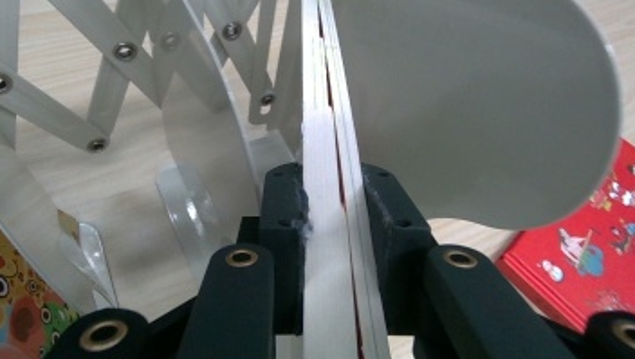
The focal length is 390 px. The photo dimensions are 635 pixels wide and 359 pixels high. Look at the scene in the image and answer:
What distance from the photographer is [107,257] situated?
0.659 feet

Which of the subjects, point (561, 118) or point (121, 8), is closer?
point (561, 118)

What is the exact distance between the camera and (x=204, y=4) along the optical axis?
0.479 ft

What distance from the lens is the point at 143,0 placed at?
135mm

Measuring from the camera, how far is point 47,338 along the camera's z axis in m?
0.151

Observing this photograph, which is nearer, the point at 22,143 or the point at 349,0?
the point at 349,0

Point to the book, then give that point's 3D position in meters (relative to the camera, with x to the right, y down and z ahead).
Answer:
[329, 161], at (0.003, -0.005, 0.098)

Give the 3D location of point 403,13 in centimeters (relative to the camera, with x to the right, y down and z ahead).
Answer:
(2.5, -4.8, 11.3)

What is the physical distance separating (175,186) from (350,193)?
161mm

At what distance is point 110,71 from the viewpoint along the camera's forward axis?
0.157m

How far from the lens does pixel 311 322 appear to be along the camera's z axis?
0.240 feet

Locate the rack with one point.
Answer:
(46, 89)

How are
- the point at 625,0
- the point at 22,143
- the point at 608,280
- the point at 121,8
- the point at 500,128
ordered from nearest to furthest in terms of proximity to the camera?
the point at 500,128
the point at 121,8
the point at 22,143
the point at 608,280
the point at 625,0

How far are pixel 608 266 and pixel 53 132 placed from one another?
32.2 centimetres

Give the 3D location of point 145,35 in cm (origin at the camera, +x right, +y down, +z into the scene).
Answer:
(-6.6, -5.5, 14.3)

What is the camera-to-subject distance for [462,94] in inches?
4.09

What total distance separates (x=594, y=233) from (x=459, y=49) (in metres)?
0.235

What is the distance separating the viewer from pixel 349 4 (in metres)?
0.146

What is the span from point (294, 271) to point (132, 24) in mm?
118
